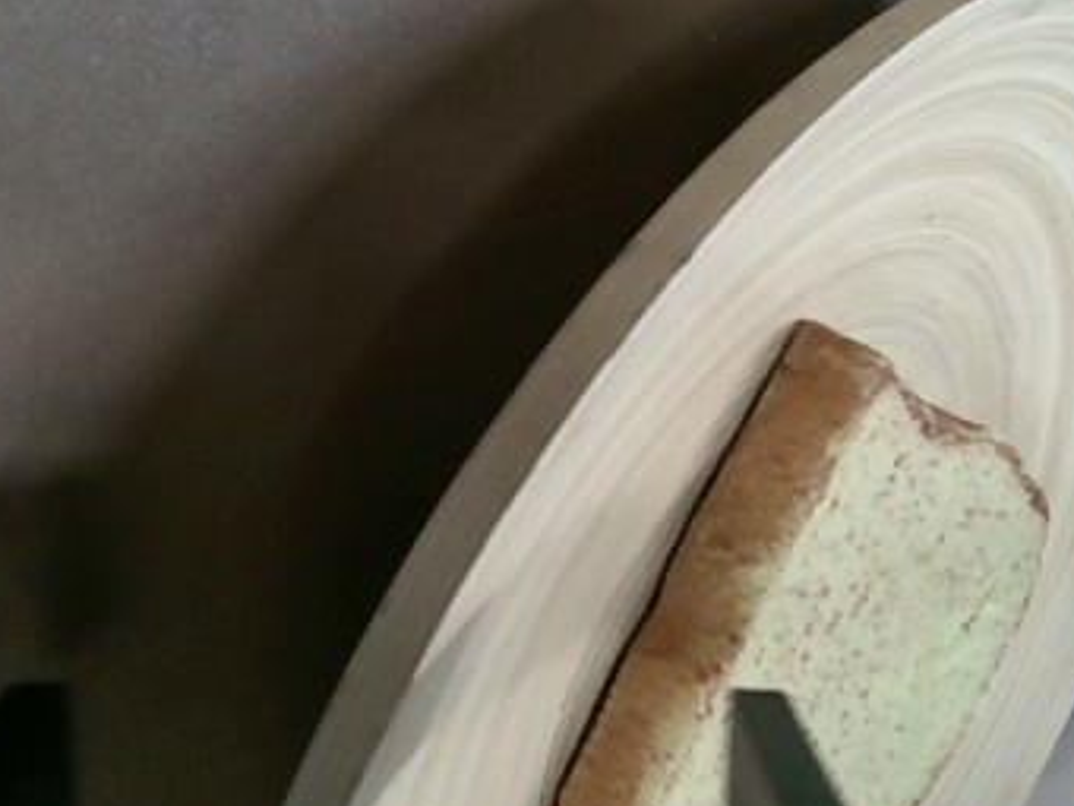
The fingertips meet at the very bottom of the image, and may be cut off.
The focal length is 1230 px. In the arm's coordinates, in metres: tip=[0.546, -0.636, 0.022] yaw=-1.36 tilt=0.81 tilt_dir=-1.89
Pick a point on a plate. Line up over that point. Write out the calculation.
Plate: at (497, 580)
Going straight down, the gripper lands at: (397, 770)
Offset right in the image ~ 0.008 m
Offset up in the image ~ 0.035 m
Image right, in the arm's axes = (cos(yaw), sin(yaw)) = (cos(-1.36), sin(-1.36)) = (0.209, -0.978)
Image up, in the arm's axes = (-sin(yaw), cos(yaw)) = (0.978, 0.209)
Move = offset right * image right + offset up * image up = 0.008 * (0.209, -0.978) + 0.035 * (0.978, 0.209) = (0.036, -0.001) m
Goal = tip + move = (0.546, -0.636) + (0.036, -0.001) = (0.582, -0.637) m
Distance to move = sqrt(0.036**2 + (-0.001)**2) = 0.036 m
Lined up before moving (within 0.02 m)? 0.036 >= 0.02, so no
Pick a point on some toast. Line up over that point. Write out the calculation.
Toast: at (844, 611)
Going straight down, the gripper lands at: (397, 770)
Offset right in the image ~ 0.085 m
Offset up in the image ~ -0.013 m, ignoring height (the point only appears above the landing spot because of the viewpoint)
Image right, in the arm's axes = (cos(yaw), sin(yaw)) = (cos(-1.36), sin(-1.36)) = (0.209, -0.978)
Image up, in the arm's axes = (-sin(yaw), cos(yaw)) = (0.978, 0.209)
Move = offset right * image right + offset up * image up = 0.085 * (0.209, -0.978) + (-0.013) * (0.978, 0.209) = (0.005, -0.086) m
Goal = tip + move = (0.546, -0.636) + (0.005, -0.086) = (0.551, -0.722) m
Distance to move = sqrt(0.005**2 + (-0.086)**2) = 0.086 m
Lined up before moving (within 0.02 m)? 0.086 >= 0.02, so no
